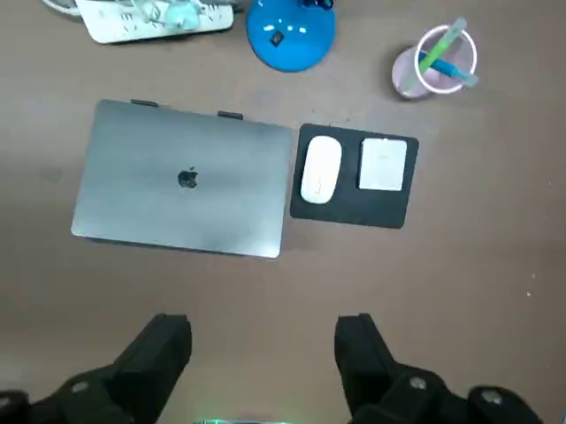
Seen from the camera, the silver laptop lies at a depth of 20.3 inches.
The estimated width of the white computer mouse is 2.3 inches.
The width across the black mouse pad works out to 8.1 inches.
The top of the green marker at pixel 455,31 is 4.4 inches above the table.
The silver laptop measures 8.2 inches across.
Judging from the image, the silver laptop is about 11.9 inches long.
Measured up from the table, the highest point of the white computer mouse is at 1.0 inches.
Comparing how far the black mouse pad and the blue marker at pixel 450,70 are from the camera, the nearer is the blue marker.
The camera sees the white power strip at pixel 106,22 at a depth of 19.3 inches.
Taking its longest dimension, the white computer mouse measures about 4.5 inches.
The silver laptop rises 3.5 inches from the table.
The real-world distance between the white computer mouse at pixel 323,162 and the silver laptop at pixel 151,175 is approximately 10.6 inches.
